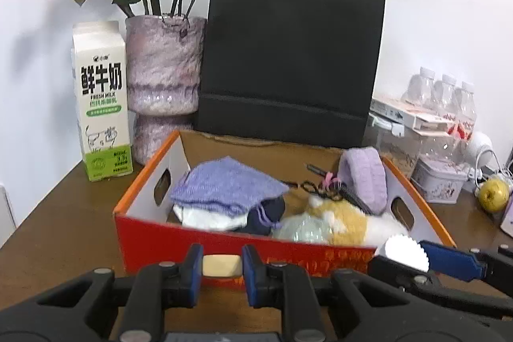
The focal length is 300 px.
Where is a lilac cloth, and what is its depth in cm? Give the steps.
Location: (222, 185)
Endpoints: (184, 177), (279, 196)
Span in the image = √((279 - 184)² + (196 - 177)²) = 97 px
Actual span ≈ 10.6 cm
Depth = focal length · actual span / span in the image = 300 · 10.6 / 97 = 32.8 cm
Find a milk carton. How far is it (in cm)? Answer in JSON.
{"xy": [98, 55], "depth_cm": 34.6}
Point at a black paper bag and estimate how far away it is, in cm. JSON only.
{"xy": [293, 43], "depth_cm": 37.4}
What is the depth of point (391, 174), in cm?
38.3
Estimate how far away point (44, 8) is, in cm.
44.8
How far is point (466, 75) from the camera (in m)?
0.446
